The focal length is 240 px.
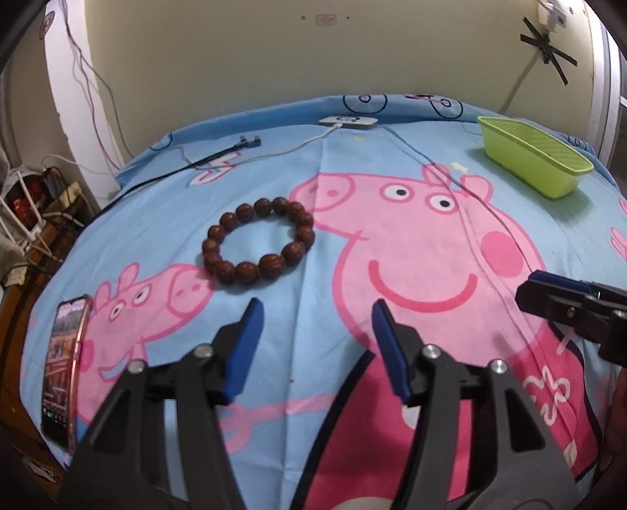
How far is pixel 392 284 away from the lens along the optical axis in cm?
14.7

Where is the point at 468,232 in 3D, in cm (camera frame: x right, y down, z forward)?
(12.3, -1.3, 16.9)

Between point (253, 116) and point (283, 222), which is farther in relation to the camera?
point (253, 116)

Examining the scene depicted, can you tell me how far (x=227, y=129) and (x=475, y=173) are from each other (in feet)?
1.414

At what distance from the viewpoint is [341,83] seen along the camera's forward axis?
36.8cm

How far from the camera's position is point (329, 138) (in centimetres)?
33.3

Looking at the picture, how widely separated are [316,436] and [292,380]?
0.033m

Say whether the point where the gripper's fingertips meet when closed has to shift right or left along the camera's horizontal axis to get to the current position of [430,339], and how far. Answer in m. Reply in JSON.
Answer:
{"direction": "right", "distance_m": 0.063}

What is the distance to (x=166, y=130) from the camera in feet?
1.402

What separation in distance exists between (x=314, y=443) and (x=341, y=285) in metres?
0.096

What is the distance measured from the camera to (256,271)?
0.509 feet

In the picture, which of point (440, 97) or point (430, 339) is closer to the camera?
point (430, 339)

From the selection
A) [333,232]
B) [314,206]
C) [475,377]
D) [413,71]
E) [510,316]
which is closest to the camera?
[475,377]

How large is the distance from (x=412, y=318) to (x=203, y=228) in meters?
0.192

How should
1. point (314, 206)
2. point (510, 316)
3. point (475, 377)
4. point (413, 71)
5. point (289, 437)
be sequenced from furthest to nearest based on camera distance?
point (413, 71), point (314, 206), point (510, 316), point (289, 437), point (475, 377)

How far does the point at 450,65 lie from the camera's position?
307mm

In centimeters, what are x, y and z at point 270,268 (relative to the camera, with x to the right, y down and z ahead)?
(-3.0, 1.3, 15.6)

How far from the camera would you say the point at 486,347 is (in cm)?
10.5

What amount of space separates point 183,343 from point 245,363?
7.1 cm

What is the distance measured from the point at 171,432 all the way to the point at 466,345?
0.173m

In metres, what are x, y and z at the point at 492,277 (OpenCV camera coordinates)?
(0.123, 0.020, 0.136)

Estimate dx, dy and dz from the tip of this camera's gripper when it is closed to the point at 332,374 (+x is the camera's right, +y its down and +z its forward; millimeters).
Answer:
(8, 30, -17)

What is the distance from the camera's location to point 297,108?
39.1 cm

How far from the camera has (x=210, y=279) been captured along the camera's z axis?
6.51 inches

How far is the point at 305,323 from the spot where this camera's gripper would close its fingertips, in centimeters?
1.1

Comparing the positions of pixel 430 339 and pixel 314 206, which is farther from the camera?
pixel 314 206

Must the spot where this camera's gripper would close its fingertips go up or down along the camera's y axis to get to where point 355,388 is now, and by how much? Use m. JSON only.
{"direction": "down", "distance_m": 0.036}
